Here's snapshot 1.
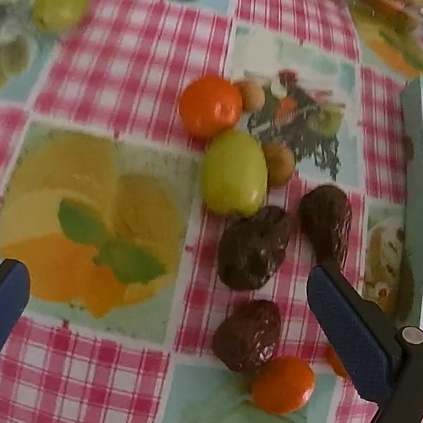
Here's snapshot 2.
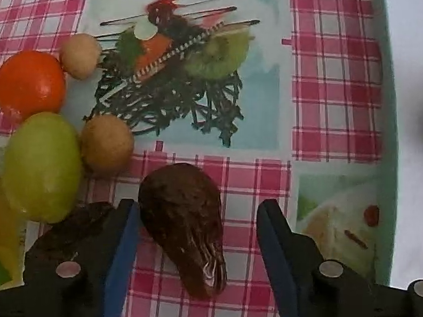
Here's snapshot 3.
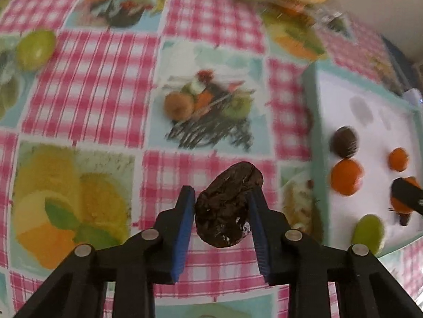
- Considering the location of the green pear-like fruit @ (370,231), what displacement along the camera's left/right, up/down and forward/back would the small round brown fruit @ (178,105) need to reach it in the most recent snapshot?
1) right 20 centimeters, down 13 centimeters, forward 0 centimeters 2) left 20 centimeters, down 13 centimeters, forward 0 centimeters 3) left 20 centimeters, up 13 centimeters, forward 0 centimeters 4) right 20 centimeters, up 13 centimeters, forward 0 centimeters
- 1
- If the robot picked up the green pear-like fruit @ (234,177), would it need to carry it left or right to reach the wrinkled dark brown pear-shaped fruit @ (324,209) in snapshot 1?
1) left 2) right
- 2
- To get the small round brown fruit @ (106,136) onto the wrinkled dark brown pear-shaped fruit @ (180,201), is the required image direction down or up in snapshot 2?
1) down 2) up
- 1
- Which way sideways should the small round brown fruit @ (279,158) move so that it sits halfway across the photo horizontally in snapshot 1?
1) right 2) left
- 2
